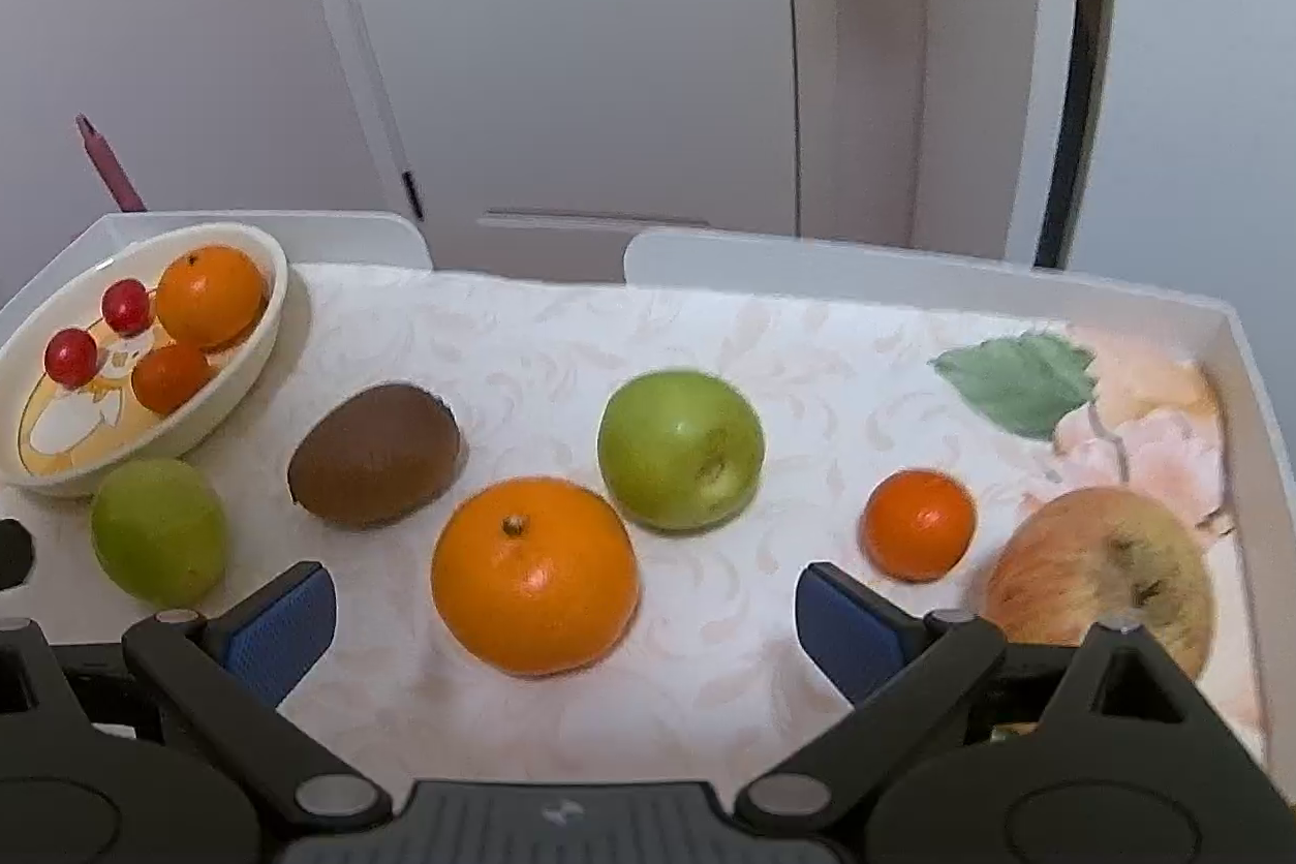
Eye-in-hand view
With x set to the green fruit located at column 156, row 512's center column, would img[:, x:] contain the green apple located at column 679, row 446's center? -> Yes.
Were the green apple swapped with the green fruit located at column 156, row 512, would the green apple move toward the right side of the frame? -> No.
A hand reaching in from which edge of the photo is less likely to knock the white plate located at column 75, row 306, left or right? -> Right.
